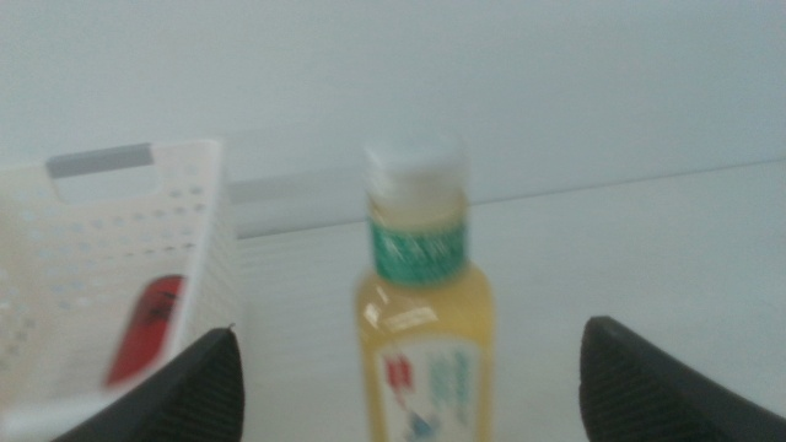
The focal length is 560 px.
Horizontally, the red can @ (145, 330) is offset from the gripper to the left.
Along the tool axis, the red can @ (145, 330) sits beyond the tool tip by 24.3 centimetres.
